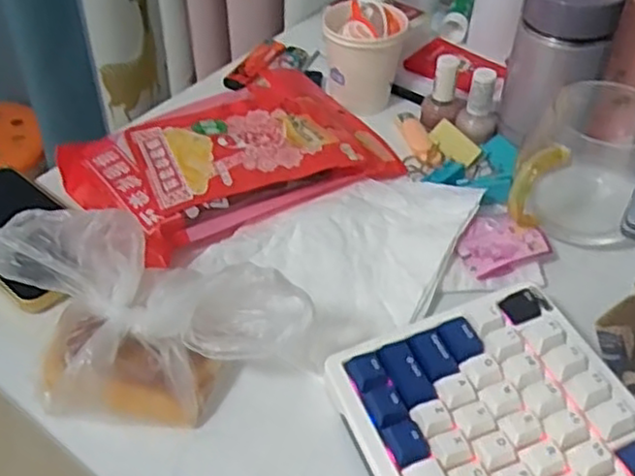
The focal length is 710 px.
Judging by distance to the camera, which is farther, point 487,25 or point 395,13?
point 487,25

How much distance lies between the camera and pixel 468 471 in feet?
1.16

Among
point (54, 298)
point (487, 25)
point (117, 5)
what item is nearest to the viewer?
point (54, 298)

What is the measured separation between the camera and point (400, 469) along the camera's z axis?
36.0cm

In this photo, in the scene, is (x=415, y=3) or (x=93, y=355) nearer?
(x=93, y=355)

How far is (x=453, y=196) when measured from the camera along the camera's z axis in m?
0.52

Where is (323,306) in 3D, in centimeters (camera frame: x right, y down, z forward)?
(0.4, 4.5, 46.3)

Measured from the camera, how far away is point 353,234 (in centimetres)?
50.6

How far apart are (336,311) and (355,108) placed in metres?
0.23

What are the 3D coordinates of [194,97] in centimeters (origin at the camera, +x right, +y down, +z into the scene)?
(-10.8, -12.4, 62.0)

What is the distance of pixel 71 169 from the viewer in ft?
1.80

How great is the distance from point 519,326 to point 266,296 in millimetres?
149

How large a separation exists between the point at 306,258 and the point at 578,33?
0.819ft

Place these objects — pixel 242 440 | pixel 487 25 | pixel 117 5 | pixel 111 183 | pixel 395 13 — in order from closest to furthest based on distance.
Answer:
pixel 242 440 → pixel 111 183 → pixel 395 13 → pixel 487 25 → pixel 117 5

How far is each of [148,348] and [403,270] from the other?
0.18 metres

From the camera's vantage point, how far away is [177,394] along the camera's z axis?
1.318 feet

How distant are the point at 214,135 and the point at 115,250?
15.5 centimetres

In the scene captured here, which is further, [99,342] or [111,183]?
[111,183]

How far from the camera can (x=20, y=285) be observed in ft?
1.47

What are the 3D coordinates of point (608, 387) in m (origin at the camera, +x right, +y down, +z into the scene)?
(0.153, 0.078, 0.379)

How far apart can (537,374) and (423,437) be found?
7.2cm

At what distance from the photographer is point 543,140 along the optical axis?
49.3 cm

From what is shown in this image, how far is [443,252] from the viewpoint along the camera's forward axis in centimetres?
47.7
